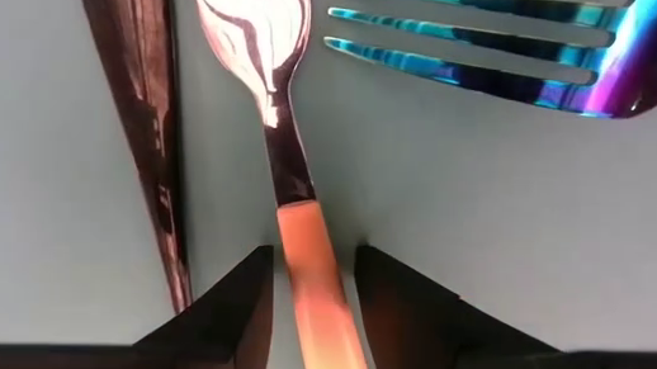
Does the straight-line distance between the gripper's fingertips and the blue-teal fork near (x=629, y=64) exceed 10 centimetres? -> nope
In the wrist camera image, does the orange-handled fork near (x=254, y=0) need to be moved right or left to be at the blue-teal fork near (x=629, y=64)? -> right
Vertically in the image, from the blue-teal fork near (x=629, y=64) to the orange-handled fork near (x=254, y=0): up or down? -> up
